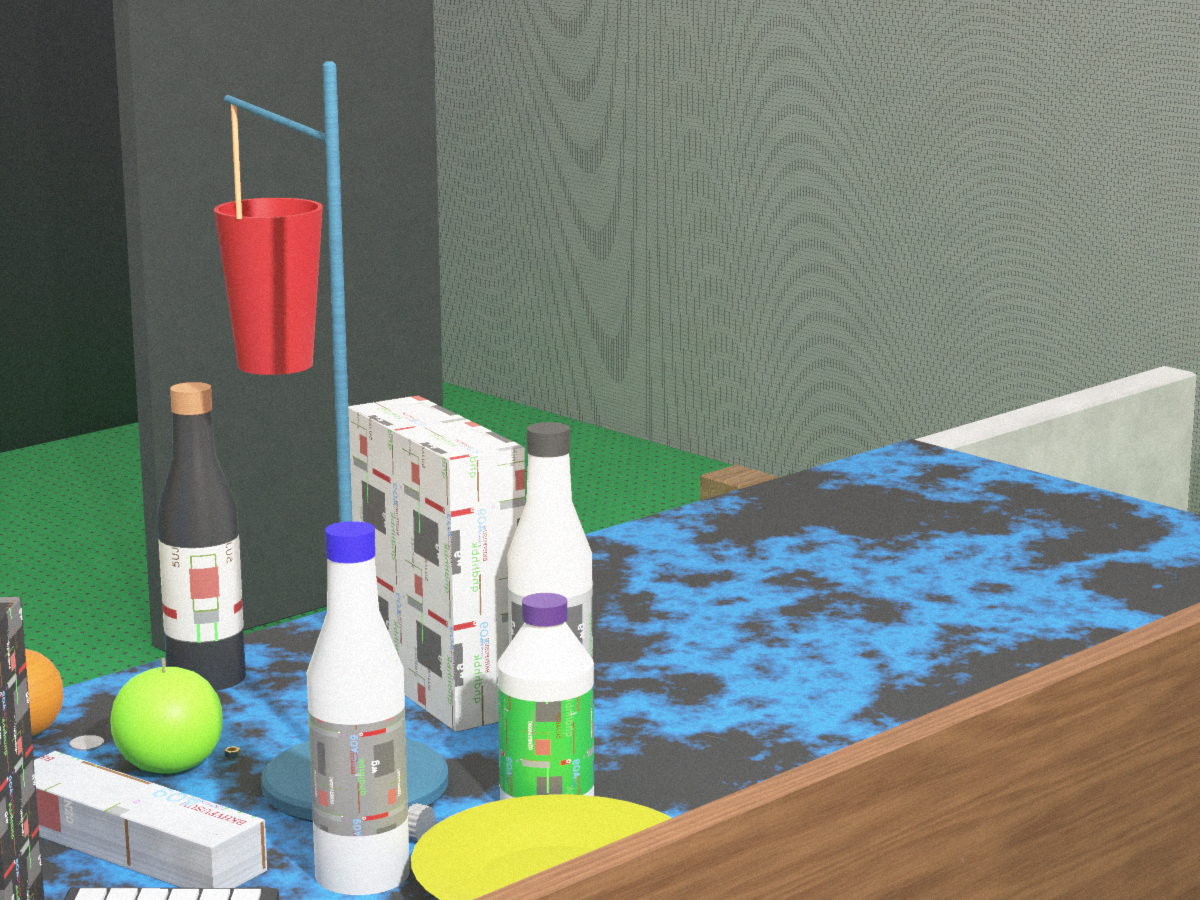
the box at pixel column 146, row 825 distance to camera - 153 centimeters
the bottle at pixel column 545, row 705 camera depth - 159 centimeters
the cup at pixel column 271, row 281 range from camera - 168 centimeters
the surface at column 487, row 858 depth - 156 centimeters
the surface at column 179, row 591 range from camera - 182 centimeters
